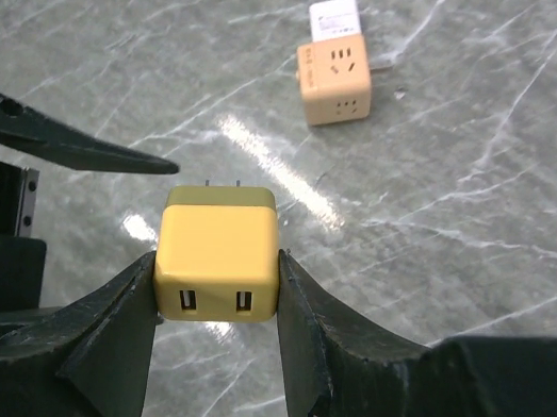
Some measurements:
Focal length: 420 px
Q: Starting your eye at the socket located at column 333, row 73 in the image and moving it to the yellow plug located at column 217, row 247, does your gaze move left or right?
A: left
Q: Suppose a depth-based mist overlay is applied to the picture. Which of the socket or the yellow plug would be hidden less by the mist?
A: the yellow plug
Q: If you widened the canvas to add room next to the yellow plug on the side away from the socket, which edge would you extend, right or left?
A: left
